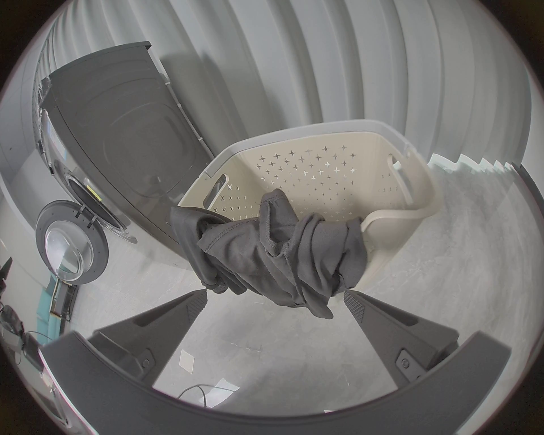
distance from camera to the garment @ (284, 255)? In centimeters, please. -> About 14.7 cm from the camera.
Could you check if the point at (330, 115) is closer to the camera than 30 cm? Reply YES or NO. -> NO.
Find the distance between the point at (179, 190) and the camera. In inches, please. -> The camera is 16.6 in from the point at (179, 190).
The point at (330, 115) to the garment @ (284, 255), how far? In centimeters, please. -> Roughly 62.4 cm.
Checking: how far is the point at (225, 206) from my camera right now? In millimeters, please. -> Estimated at 354 mm.
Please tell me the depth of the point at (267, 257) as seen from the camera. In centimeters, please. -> Its depth is about 16.8 cm.
